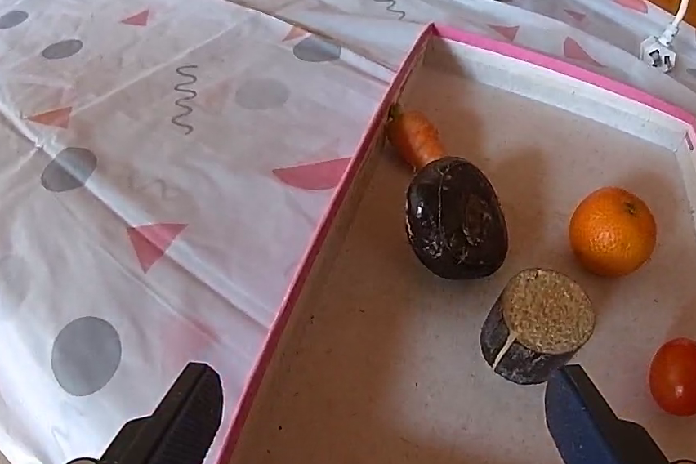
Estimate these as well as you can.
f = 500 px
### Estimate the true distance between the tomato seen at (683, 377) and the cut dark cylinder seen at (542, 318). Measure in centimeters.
That's roughly 6 cm.

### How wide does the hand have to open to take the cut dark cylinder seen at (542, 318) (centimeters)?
It's about 4 cm across.

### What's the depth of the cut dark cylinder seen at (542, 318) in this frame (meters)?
Its depth is about 0.16 m.

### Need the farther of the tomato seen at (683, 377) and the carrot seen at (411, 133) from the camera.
The carrot sits farther back.

